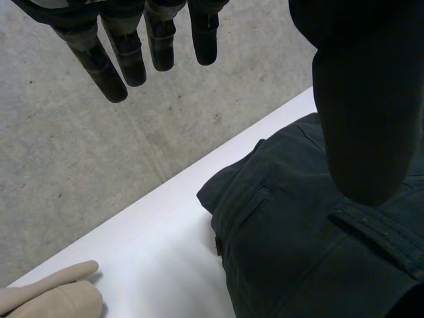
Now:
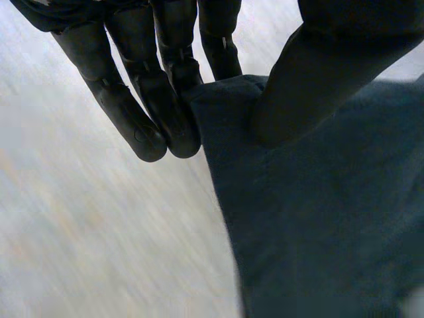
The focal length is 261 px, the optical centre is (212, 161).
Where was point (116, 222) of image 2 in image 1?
out of view
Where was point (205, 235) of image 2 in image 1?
[86, 98]
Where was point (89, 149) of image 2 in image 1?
out of view
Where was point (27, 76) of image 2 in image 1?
out of view
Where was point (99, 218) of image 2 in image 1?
out of view
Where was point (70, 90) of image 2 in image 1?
out of view
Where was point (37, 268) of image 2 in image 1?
out of view
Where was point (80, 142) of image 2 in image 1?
out of view
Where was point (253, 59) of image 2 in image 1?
out of view
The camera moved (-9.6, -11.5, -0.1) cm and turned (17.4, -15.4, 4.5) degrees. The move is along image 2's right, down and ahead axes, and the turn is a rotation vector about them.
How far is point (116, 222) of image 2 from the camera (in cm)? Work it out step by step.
Match in image 1: out of view, so can't triangulate
Estimated depth ≈ 57.4 cm
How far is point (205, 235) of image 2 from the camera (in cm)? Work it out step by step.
Match in image 1: (86, 98)
Lens distortion: small
Without the rotation = (86, 98) rotated by (-17.4, 15.4, -4.5) degrees = (165, 187)
Disparity in y = 187 − 235 = -48 px
Pixels from centre = 187 − 161 = 26 px
Depth = (focal length × move down − pixels from centre × move ahead) / disparity = (261 × (-11.5) − 26 × (-0.1)) / (-48) = (-3001.5 − (-2.6)) / (-48) = -2998.9 / (-48) = 62.5 cm
